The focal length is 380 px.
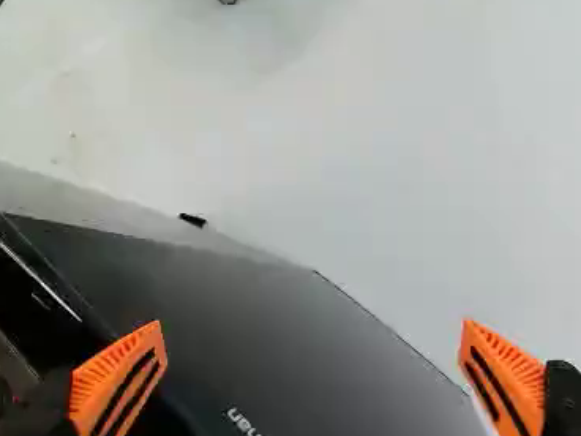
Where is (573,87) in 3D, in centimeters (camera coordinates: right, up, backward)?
(65.5, 29.9, -85.5)

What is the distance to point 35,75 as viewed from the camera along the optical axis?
57.77 inches

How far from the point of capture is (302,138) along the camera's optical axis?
3.473ft

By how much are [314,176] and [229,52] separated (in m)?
0.488

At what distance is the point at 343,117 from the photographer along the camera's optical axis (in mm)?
1028

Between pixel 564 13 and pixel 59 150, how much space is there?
5.053 ft

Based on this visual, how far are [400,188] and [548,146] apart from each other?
344mm

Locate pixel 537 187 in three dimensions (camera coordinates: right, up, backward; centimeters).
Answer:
(56.3, 6.8, -83.5)

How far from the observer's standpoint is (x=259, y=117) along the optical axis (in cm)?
111.8

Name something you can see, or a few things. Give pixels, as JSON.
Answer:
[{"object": "door", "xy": [313, 405]}]

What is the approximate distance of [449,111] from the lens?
937mm

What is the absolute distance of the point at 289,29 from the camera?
1.140 m

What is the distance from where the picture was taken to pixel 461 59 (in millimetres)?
954

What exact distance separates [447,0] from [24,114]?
1450 mm

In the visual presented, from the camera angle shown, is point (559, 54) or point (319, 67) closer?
point (559, 54)

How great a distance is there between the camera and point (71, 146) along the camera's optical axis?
1.346 meters

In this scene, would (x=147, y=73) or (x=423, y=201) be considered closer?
(x=423, y=201)

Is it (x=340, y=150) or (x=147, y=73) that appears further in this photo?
(x=147, y=73)
